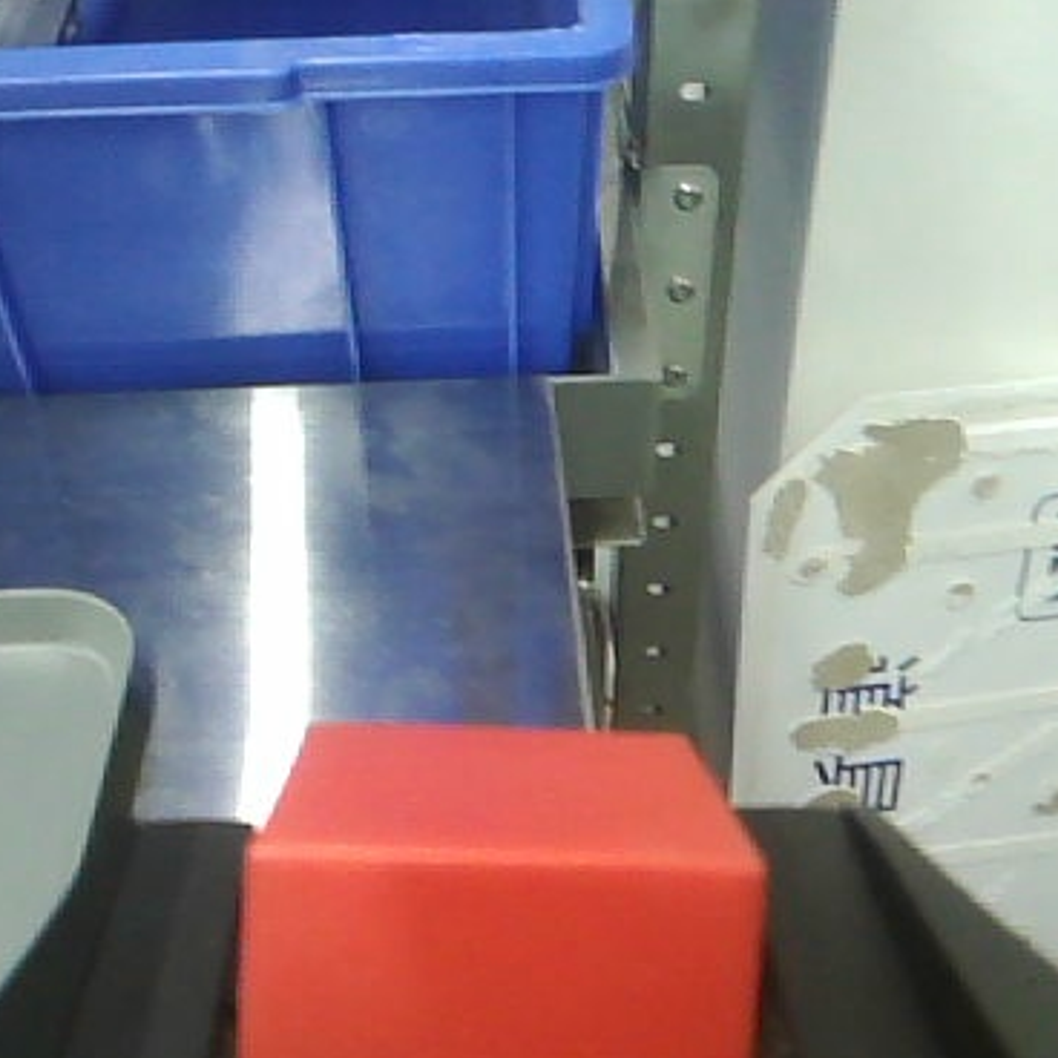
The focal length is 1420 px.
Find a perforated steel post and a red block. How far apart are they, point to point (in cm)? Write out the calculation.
Perforated steel post: at (677, 314), depth ~ 73.0 cm
Red block: at (493, 1004), depth ~ 8.8 cm
Difference in the image plane ~ 16.7 cm
Depth difference = 73.0 - 8.8 = 64.2 cm
Straight-line distance = sqrt(difference in the image plane**2 + depth difference**2) = sqrt(16.7**2 + 64.2**2) = 66.3 cm
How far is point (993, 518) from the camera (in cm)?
90.4
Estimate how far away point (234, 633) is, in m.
0.463
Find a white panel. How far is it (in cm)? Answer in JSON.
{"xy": [1004, 628], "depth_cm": 95.8}
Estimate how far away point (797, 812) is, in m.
0.106
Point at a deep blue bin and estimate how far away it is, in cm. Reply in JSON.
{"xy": [171, 142], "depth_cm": 50.9}
